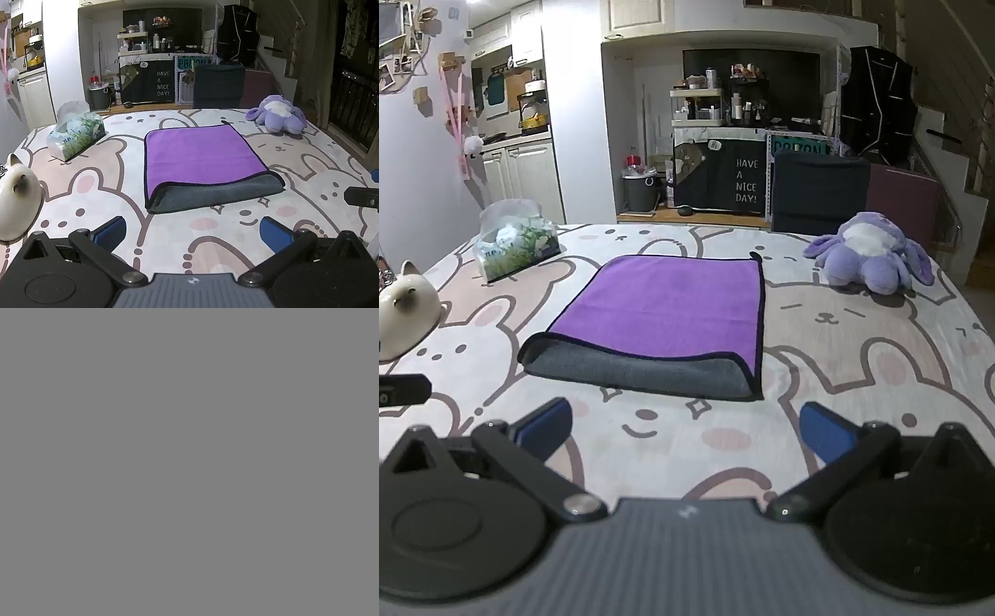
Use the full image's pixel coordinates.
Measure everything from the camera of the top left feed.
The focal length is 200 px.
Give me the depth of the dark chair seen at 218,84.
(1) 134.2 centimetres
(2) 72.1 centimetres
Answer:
1
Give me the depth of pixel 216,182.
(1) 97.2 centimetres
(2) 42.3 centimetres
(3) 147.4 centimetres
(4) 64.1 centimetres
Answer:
2
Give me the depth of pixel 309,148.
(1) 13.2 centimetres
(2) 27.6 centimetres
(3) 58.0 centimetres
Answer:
3
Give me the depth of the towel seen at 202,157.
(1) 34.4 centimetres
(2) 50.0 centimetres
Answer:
2
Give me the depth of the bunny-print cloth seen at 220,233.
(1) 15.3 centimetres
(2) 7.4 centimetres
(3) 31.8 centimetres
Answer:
3
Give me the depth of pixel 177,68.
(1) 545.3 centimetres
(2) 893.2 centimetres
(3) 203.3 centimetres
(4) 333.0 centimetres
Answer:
3
